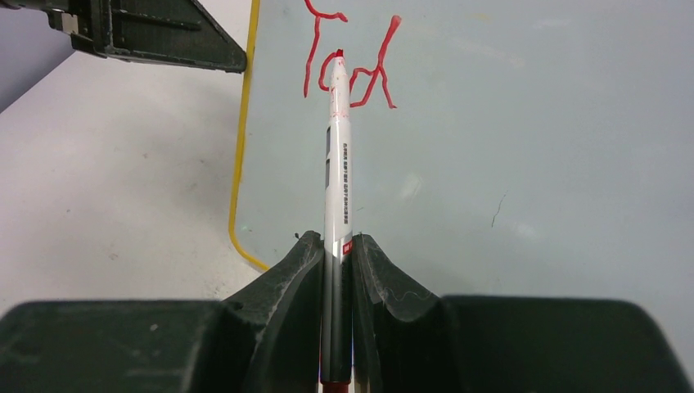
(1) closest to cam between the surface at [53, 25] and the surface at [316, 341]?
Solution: The surface at [316, 341]
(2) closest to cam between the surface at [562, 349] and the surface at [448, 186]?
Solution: The surface at [562, 349]
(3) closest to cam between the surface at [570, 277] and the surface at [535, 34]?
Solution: The surface at [535, 34]
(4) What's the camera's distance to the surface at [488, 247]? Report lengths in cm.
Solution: 21.6 cm
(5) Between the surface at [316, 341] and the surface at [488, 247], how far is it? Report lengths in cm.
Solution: 15.1 cm
